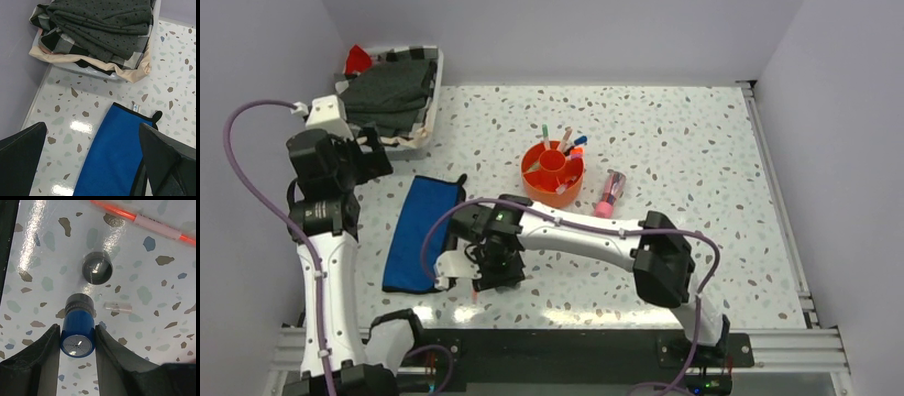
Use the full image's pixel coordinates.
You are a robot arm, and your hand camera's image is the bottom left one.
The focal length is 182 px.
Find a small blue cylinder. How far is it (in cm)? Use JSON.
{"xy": [76, 324], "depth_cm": 13.3}
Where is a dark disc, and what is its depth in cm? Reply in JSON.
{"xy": [97, 268], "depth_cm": 19.5}
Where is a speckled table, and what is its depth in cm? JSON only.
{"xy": [149, 329], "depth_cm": 25.0}
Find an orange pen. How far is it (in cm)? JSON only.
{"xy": [154, 225], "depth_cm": 17.2}
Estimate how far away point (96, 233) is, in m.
0.18
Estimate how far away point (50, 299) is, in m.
0.23
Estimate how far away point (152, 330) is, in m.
0.25
